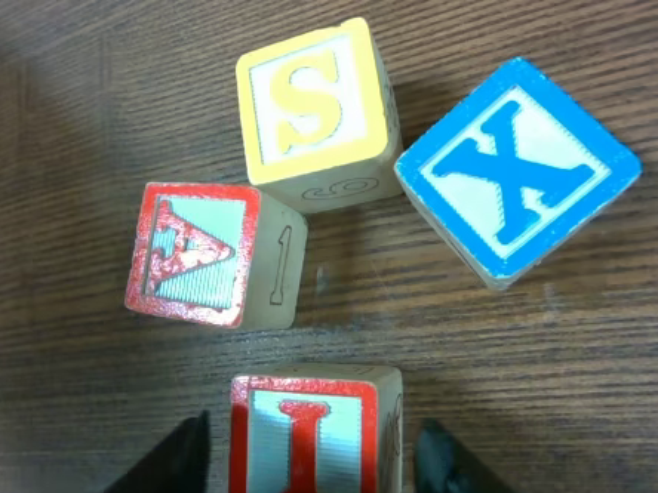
**Question:** How far left or right should I steer the arm to line up with the blue block? No need to be exact. Reply in plain English.
**Answer:** For the fingers to line up with the blue block, the hand should shift 3 cm to the right.

**Question:** The cube at (x=314, y=91): does the gripper go up or down in its camera picture to point straight at it? Reply in plain English.
**Answer:** From the wrist cam's viewpoint, getting the tool on the cube at (x=314, y=91) means going up.

**Question:** How far ahead of the fingertips, along the gripper's axis, is the cube at (x=314, y=91)? No need to be exact. Reply in plain English.
**Answer:** The forward offset of the cube at (x=314, y=91) from the gripper's fingertips along the tool axis is 3 cm.

**Question:** Need depth of the blue block from the camera. No need to be exact. Reply in plain English.
**Answer:** The z-distance from the camera to the blue block is 8 cm.

